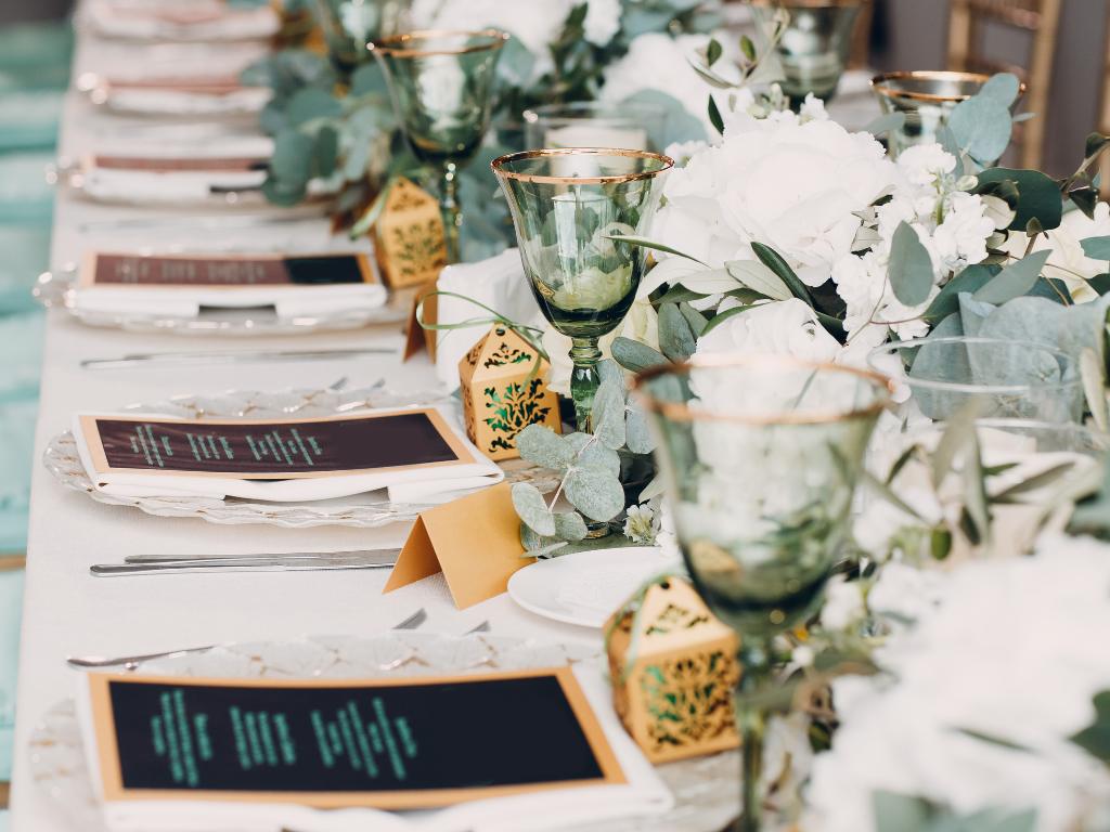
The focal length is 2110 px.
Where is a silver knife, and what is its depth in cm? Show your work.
Pixel: (232, 356)
Opposite edges: (81, 363), (397, 350)
Span in the image = sqrt((397 - 81)**2 + (363 - 350)**2) = 316 px
True span ~ 23.8 cm
Distance from the camera = focal length * true span / span in the image = 2110 * 23.8 / 316 = 158.9 cm
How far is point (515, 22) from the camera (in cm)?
187.6
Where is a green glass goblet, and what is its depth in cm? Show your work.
Pixel: (583, 241)
Opposite edges: (579, 147), (588, 431)
Span in the image = sqrt((588 - 579)**2 + (431 - 147)**2) = 284 px
True span ~ 16.6 cm
Distance from the camera = focal length * true span / span in the image = 2110 * 16.6 / 284 = 123.3 cm
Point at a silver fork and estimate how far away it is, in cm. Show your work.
Pixel: (169, 653)
Opposite edges: (69, 663), (425, 616)
Span in the image = sqrt((425 - 69)**2 + (663 - 616)**2) = 359 px
True span ~ 18.8 cm
Distance from the camera = focal length * true span / span in the image = 2110 * 18.8 / 359 = 110.5 cm
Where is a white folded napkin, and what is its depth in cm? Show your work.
Pixel: (299, 488)
Opposite edges: (87, 470), (503, 477)
Span in the image = sqrt((503 - 87)**2 + (477 - 470)**2) = 416 px
True span ~ 25.1 cm
Distance from the camera = focal length * true span / span in the image = 2110 * 25.1 / 416 = 127.3 cm
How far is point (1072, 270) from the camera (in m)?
1.257
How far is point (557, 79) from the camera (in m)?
1.917
